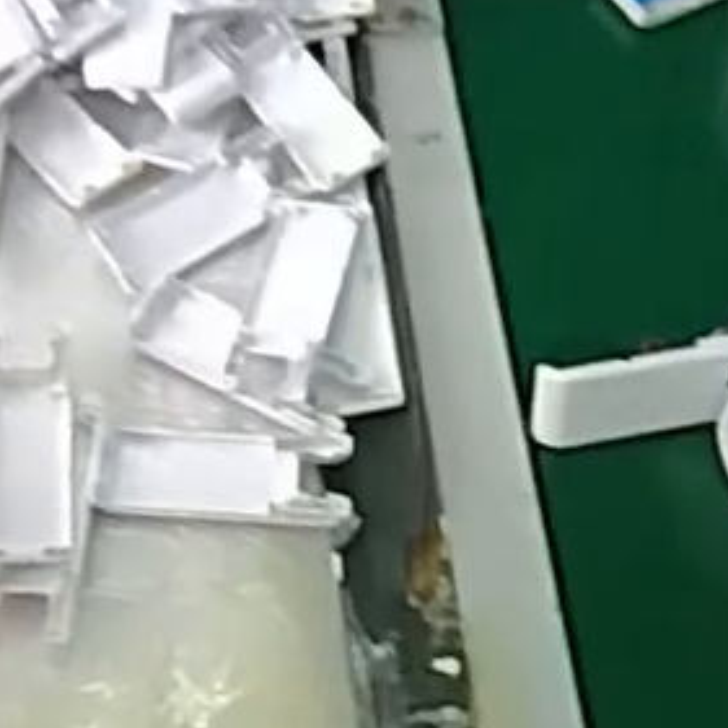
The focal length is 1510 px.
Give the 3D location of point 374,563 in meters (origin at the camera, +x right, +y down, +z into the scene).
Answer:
(0.004, 0.080, 0.618)

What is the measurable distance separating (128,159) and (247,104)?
0.207 ft

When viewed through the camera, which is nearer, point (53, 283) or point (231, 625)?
point (231, 625)

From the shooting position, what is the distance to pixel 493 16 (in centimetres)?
84.6

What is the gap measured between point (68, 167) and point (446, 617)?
0.27m

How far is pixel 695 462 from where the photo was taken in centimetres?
66.5

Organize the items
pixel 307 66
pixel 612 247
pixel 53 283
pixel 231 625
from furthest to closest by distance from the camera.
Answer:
pixel 612 247, pixel 307 66, pixel 53 283, pixel 231 625

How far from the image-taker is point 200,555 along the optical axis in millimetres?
604

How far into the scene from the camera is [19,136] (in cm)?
70.1

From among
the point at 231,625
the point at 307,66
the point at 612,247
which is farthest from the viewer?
the point at 612,247

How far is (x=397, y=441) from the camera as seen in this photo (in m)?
0.64

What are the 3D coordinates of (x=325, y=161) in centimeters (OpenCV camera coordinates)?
(-1.8, -9.5, 70.5)

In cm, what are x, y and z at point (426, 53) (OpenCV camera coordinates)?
(3.1, -15.7, 76.1)

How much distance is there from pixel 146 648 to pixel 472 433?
165 millimetres

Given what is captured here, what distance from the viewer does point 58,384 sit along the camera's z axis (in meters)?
0.62

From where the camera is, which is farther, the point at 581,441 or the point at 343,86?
the point at 343,86

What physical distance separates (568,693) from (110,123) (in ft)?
1.09

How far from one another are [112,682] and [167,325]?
0.543 ft

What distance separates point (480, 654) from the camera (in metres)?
0.61

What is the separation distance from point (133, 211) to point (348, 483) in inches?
6.45

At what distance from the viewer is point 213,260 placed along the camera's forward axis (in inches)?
26.73

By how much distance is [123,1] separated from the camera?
0.69m
